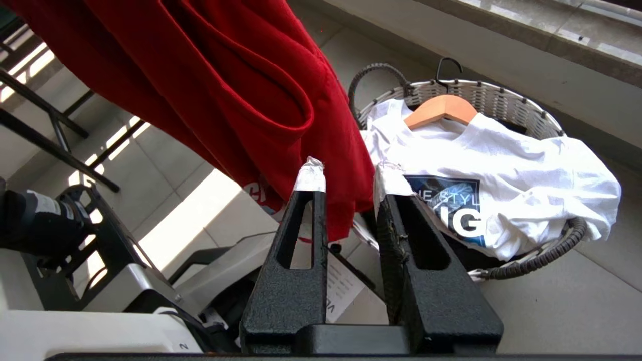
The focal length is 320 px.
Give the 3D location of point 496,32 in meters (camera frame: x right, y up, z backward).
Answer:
(0.386, 0.346, -0.722)

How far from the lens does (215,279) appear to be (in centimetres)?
66.5

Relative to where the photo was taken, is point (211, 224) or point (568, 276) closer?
point (568, 276)

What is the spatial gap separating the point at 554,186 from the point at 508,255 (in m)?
0.116

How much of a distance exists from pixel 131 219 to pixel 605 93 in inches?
55.72

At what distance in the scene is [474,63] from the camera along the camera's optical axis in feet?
2.826

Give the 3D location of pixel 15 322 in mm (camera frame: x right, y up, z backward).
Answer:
(-241, -106, -248)

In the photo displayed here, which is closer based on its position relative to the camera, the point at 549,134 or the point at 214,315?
the point at 549,134

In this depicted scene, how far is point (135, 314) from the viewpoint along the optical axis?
0.372 m

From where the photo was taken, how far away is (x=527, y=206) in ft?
1.454

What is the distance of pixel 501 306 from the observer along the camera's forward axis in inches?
28.11

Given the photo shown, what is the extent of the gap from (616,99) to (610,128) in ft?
0.322

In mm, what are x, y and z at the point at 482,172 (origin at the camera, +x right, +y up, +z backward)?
(239, 19, -491)

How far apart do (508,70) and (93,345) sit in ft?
3.083

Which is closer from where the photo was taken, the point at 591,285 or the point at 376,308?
the point at 376,308

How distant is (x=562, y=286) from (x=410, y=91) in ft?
1.766

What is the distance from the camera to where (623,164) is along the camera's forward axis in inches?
29.86

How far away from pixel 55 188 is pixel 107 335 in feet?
4.982

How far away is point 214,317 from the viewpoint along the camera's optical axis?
26.05 inches

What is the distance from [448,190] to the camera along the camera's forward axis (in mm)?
501

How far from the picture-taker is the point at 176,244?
1.058 m

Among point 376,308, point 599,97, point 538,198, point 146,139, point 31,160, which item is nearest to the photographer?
point 538,198

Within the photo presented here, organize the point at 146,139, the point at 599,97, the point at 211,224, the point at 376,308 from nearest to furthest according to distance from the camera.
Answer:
the point at 376,308 < the point at 599,97 < the point at 211,224 < the point at 146,139
